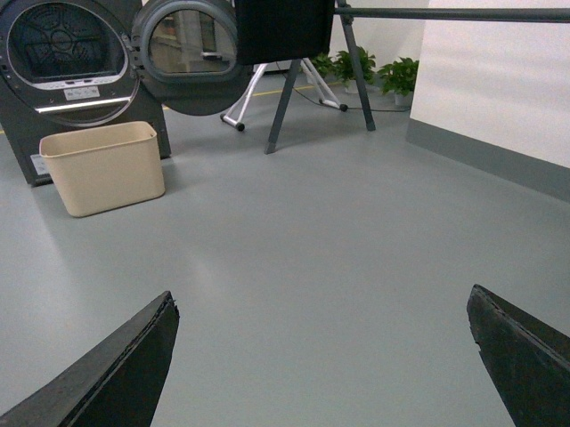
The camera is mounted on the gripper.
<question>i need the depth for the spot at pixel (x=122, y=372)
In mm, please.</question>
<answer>72</answer>
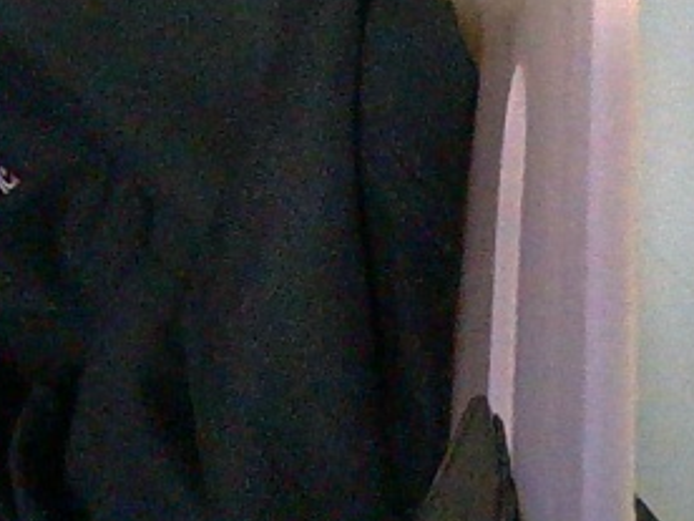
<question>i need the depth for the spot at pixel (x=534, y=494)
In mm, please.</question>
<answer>84</answer>
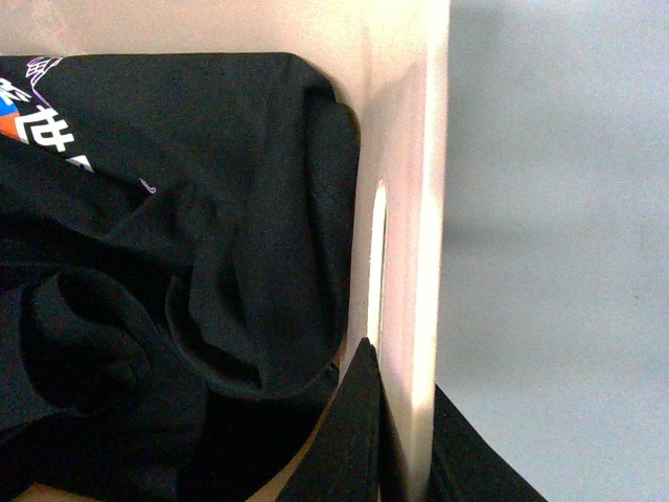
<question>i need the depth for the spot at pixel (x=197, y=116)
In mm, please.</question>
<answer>208</answer>
